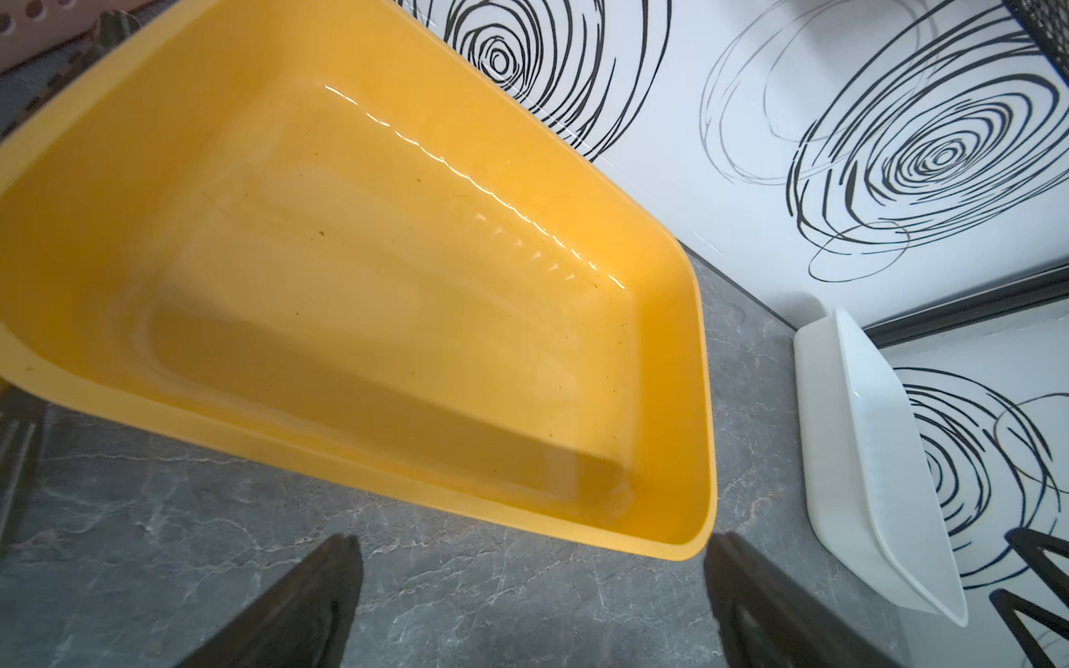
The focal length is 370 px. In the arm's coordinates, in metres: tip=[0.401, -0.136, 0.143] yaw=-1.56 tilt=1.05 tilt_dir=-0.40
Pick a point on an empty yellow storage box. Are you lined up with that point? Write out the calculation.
Empty yellow storage box: at (347, 289)
Where the gripper would land if lowered vertically: (381, 538)
Error right in the picture: about -0.043 m
Error up in the picture: about 0.125 m
Picture right, in the arm's axes = (cos(yaw), sin(yaw)) = (cos(-1.56), sin(-1.56)) = (0.011, -1.000)
Picture up, in the arm's axes = (-sin(yaw), cos(yaw)) = (1.000, 0.011)
Move = error right * picture right + error up * picture up = -0.043 * (0.011, -1.000) + 0.125 * (1.000, 0.011) = (0.125, 0.044) m
New position = tip + move = (0.401, -0.136) + (0.125, 0.044) = (0.526, -0.092) m
Length of the move = sqrt(0.125^2 + 0.044^2) = 0.133 m
Lined up (within 0.02 m)? 0.133 >= 0.02, so no
